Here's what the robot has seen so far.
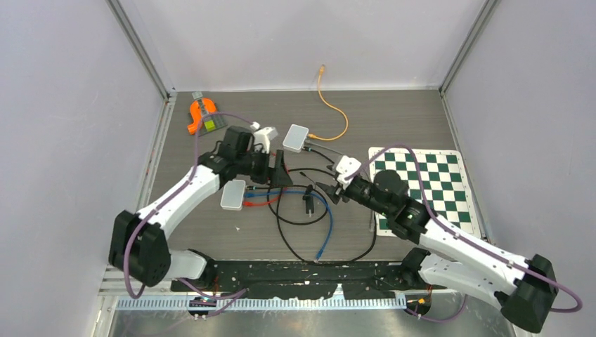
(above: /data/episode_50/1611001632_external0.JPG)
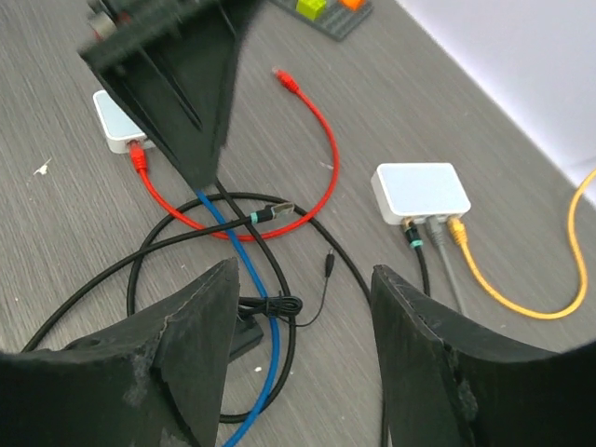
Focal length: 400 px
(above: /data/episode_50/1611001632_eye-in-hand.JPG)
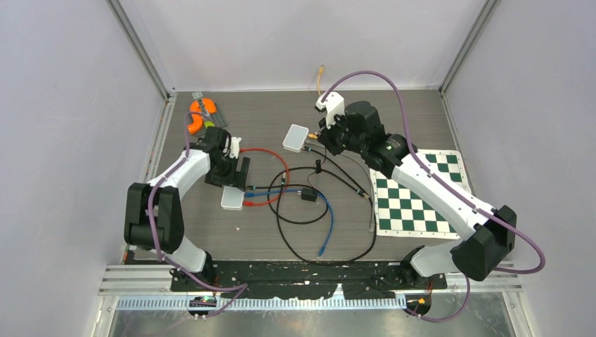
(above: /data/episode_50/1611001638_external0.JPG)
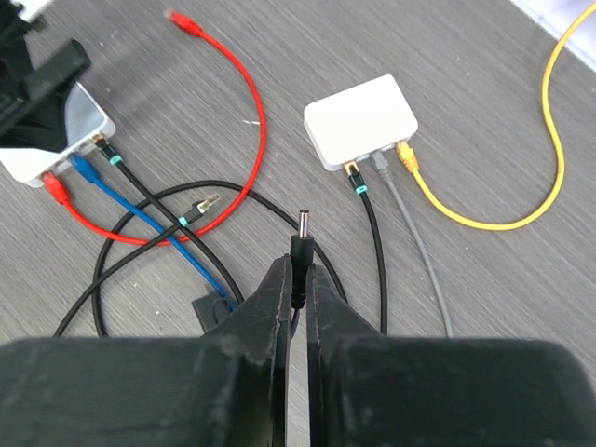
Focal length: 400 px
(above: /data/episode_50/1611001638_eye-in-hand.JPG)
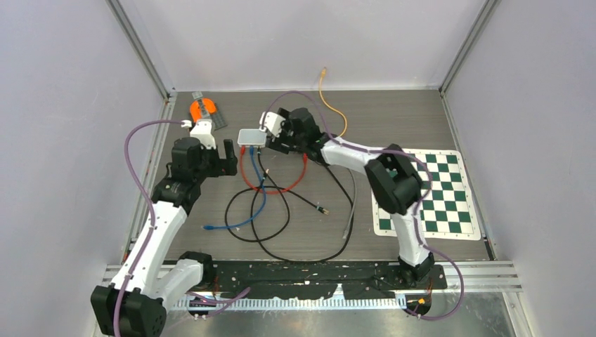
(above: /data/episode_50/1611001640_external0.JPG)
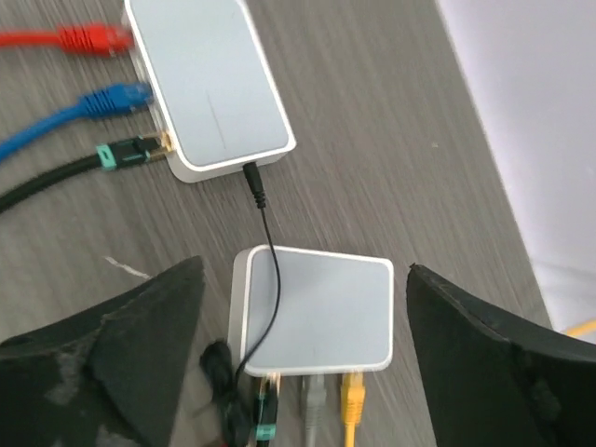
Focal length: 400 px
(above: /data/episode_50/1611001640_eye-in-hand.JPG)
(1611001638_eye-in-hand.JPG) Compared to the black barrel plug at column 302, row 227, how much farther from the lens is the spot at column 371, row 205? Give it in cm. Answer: Compared with the black barrel plug at column 302, row 227, the spot at column 371, row 205 is farther from the lens by 27.4cm.
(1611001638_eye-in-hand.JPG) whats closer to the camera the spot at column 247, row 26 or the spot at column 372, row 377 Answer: From the camera's viewpoint, the closer of the spot at column 247, row 26 and the spot at column 372, row 377 is the spot at column 372, row 377.
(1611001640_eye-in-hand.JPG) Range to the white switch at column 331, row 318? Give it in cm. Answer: The white switch at column 331, row 318 is at a depth of 23.6cm.
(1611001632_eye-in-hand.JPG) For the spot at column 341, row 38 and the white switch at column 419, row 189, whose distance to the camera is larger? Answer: Measured from the camera, the farther of the spot at column 341, row 38 and the white switch at column 419, row 189 is the spot at column 341, row 38.
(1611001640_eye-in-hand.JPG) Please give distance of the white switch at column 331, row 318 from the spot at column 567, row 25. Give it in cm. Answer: The straight-line distance between the white switch at column 331, row 318 and the spot at column 567, row 25 is 29.7cm.
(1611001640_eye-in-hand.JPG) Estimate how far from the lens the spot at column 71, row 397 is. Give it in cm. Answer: The camera is separated from the spot at column 71, row 397 by 6.9cm.
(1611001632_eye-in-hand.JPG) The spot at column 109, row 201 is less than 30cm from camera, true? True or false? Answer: false
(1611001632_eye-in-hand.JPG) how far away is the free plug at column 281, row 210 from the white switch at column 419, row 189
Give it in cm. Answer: Between the white switch at column 419, row 189 and the free plug at column 281, row 210, the distance is 16.4cm.
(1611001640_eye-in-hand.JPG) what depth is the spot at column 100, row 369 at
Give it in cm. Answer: The z-distance from the camera to the spot at column 100, row 369 is 7.8cm.
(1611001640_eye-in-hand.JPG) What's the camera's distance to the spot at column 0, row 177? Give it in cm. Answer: From the lens, the spot at column 0, row 177 is about 19.0cm away.
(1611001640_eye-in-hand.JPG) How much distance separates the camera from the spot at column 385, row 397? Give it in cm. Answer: The distance between the lens and the spot at column 385, row 397 is 27.7cm.
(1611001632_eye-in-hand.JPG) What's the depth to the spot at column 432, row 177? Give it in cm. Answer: The camera sees the spot at column 432, row 177 at a depth of 46.6cm.
